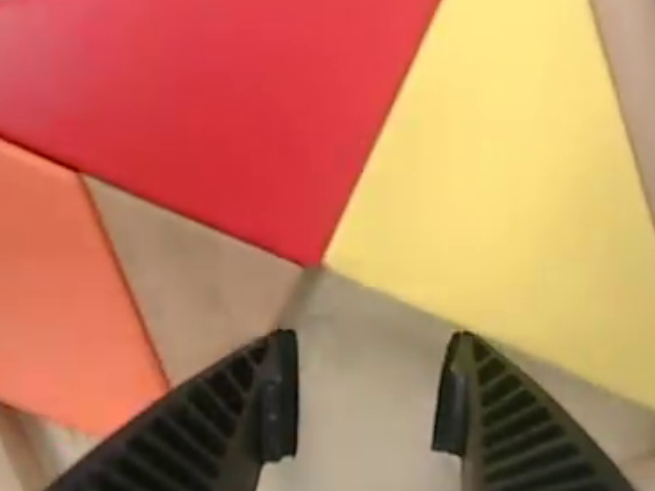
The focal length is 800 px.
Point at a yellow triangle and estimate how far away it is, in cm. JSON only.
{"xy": [499, 212], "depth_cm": 12.6}
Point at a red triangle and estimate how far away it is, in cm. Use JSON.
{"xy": [214, 70], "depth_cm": 12.1}
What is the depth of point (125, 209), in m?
0.124
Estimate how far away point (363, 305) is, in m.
0.128
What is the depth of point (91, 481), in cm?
9.2
